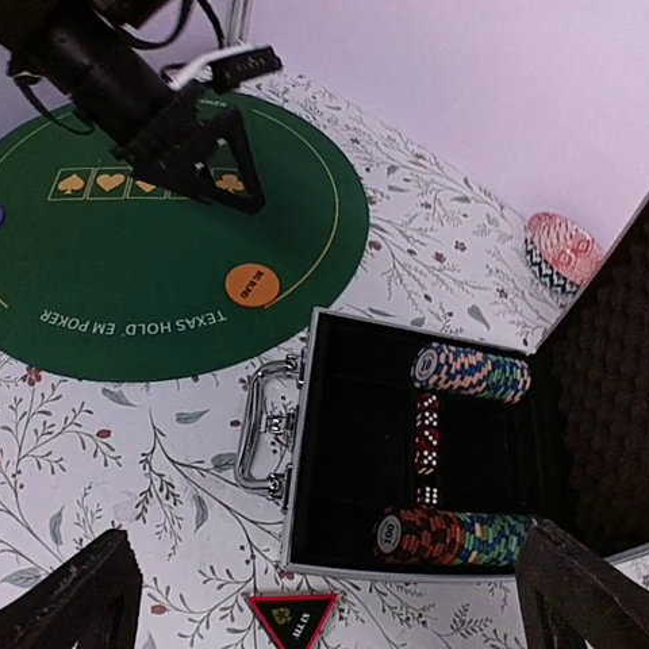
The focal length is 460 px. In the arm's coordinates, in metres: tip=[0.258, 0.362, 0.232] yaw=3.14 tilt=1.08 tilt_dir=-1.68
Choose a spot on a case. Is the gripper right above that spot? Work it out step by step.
Case: at (625, 446)
Going straight down, the gripper lands at: (268, 595)
Error right in the picture: about 0.226 m
Error up in the picture: about 0.067 m
Picture right, in the arm's axes = (cos(yaw), sin(yaw)) = (cos(3.14), sin(3.14)) = (-1.000, 0.002)
Picture up, in the arm's axes = (-sin(yaw), cos(yaw)) = (-0.002, -1.000)
Move = error right * picture right + error up * picture up = 0.226 * (-1.000, 0.002) + 0.067 * (-0.002, -1.000) = (-0.226, -0.067) m
New position = tip + move = (0.258, 0.362) + (-0.226, -0.067) = (0.032, 0.295) m
Distance to move = sqrt((-0.226)^2 + (-0.067)^2) = 0.236 m
Lined up (within 0.02 m)? 0.236 >= 0.02, so no
